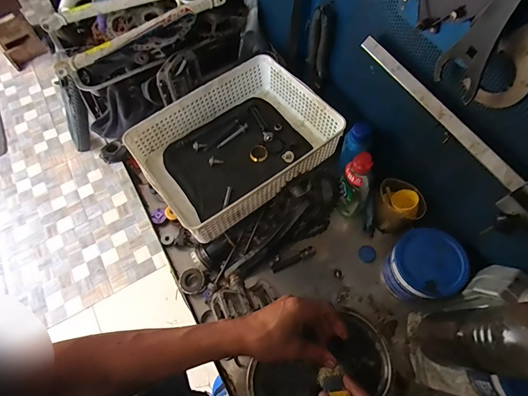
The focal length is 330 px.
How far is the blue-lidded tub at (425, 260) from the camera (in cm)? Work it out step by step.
Edges: (381, 266), (470, 266)
Actual span ≈ 14.3 cm
Apparent span = 470 − 381 = 89 px
Distance = focal length × actual span / apparent span = 330 × 14.3 / 89 = 53.0 cm
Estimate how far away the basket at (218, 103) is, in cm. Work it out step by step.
Edges: (158, 194), (308, 87)
Actual span ≈ 34.3 cm
Apparent span = √((308 − 158)² + (194 − 87)²) = 184 px
Distance = focal length × actual span / apparent span = 330 × 34.3 / 184 = 61.5 cm
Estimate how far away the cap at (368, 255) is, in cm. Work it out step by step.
Edges: (357, 254), (376, 254)
Actual span ≈ 3.4 cm
Apparent span = 376 − 357 = 19 px
Distance = focal length × actual span / apparent span = 330 × 3.4 / 19 = 59.1 cm
